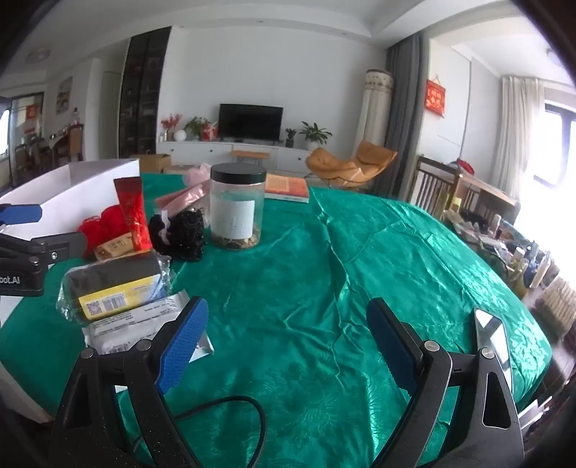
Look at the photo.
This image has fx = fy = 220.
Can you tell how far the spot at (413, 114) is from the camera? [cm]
Close to 198.1 centimeters.
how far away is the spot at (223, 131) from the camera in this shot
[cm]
Depth: 280.5 centimeters.
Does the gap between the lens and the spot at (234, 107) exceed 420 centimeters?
No
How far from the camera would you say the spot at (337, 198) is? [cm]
Roughly 63.0 centimeters from the viewpoint.
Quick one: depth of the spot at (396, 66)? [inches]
The depth is 79.0 inches.
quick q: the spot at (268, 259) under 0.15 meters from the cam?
No
